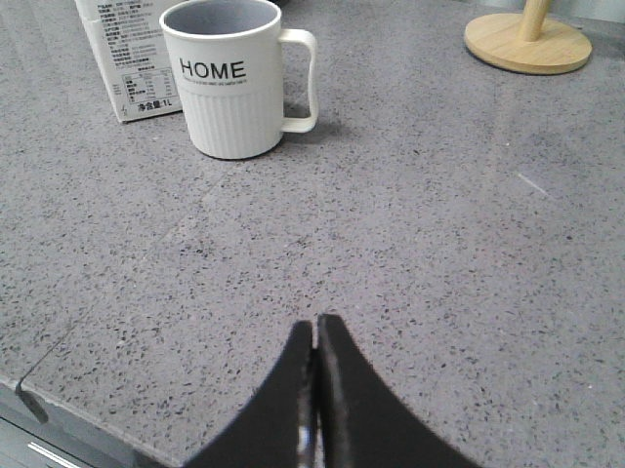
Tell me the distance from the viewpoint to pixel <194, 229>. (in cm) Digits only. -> 30.7
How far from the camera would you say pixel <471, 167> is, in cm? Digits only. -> 35.4
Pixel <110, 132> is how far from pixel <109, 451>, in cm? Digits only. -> 26.3
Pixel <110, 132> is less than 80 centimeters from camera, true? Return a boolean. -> True
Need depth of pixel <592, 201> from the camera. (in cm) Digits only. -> 32.3
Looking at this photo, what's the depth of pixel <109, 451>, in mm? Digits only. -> 222
